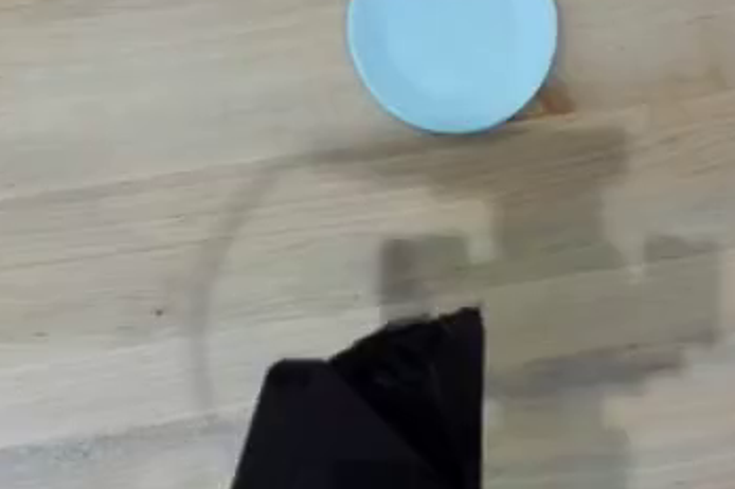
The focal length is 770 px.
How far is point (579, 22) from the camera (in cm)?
43.5
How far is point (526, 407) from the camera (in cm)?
45.2
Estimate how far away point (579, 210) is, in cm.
44.4
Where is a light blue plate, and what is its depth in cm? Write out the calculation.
Location: (454, 22)
Opposite edges: (348, 26), (556, 26)
Apparent span = 556 - 348 = 208 px
Real span: about 11.4 cm
Distance = focal length * real span / apparent span = 770 * 11.4 / 208 = 42.2 cm
